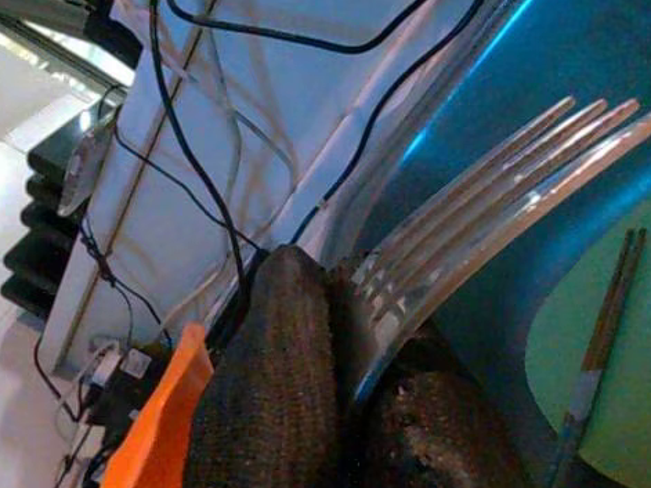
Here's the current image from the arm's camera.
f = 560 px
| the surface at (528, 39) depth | 389 mm |
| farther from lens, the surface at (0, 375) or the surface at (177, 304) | the surface at (0, 375) |
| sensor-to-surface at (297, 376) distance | 63 mm |
